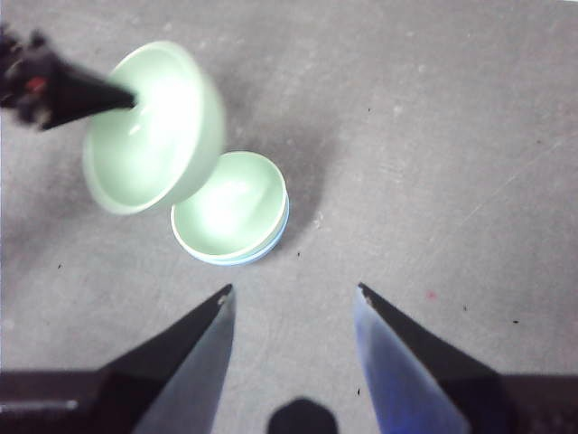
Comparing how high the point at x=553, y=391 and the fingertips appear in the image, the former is lower.
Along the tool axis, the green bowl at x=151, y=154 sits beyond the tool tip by 11.2 in.
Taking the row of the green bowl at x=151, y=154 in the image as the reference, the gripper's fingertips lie below it.
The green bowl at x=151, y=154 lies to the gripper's left.
